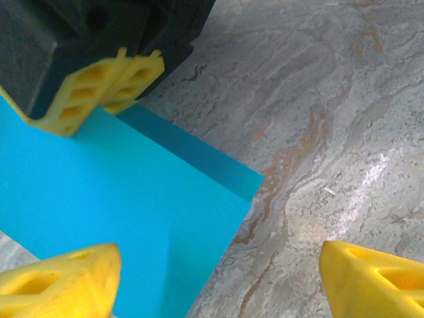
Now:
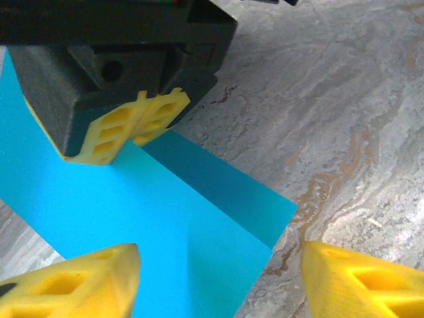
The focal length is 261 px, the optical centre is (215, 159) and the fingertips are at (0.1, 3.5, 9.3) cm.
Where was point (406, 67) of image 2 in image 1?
[355, 56]
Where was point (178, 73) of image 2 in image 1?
[162, 33]
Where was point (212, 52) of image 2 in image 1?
[195, 16]
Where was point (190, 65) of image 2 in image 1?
[173, 26]
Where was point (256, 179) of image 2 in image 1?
[226, 154]
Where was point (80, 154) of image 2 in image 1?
[45, 117]
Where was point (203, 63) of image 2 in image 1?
[185, 26]
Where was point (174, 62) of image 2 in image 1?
[158, 20]
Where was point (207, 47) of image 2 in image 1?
[191, 10]
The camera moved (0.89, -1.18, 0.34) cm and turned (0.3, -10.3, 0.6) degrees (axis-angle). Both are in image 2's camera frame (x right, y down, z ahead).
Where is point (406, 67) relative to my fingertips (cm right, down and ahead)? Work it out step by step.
Match in image 1: (355, 56)
Lens distortion: small
With the camera's turn undone = (355, 56) rotated by (-0.3, 10.3, -0.6) degrees = (421, 43)
Parallax in y = 43 - 67 = -24 px
Pixels from centre = 43 - 159 = -116 px
Depth = (focal length * move down - pixels from centre * move ahead) / parallax = (261 * (-1.18) - (-116) * 0.34) / (-24) = (-307.98 - (-39.44)) / (-24) = -268.54 / (-24) = 11.2 cm
Right of the camera = (x - centre x) * depth / focal length = (406 - 215) * 11.2 / 261 = 8.2 cm
Down from the camera = (y - centre y) * depth / focal length = (67 - 159) * 11.2 / 261 = -3.9 cm
From the fingertips = (right, down, depth) - fingertips = (8.2, -3.9, 11.2) - (0.1, 3.5, 9.3) = (8.1, -7.4, 1.9) cm
Would the fingertips close on that exact spot? no
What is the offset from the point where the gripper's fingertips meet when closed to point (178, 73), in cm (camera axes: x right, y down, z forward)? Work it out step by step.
Match in image 1: (162, 33)
Lens distortion: small
With the camera's turn undone = (162, 33) rotated by (-0.3, 10.3, -0.6) degrees = (208, 38)
Parallax in y = 38 - 73 = -35 px
Pixels from centre = 38 - 159 = -121 px
Depth = (focal length * move down - pixels from centre * move ahead) / parallax = (261 * (-1.18) - (-121) * 0.34) / (-35) = (-307.98 - (-41.14)) / (-35) = -266.84 / (-35) = 7.6 cm
Right of the camera = (x - centre x) * depth / focal length = (178 - 215) * 7.6 / 261 = -1.1 cm
Down from the camera = (y - centre y) * depth / focal length = (73 - 159) * 7.6 / 261 = -2.5 cm
From the fingertips = (right, down, depth) - fingertips = (-1.1, -2.5, 7.6) - (0.1, 3.5, 9.3) = (-1.2, -6.0, -1.7) cm
Would the fingertips close on that exact spot? no
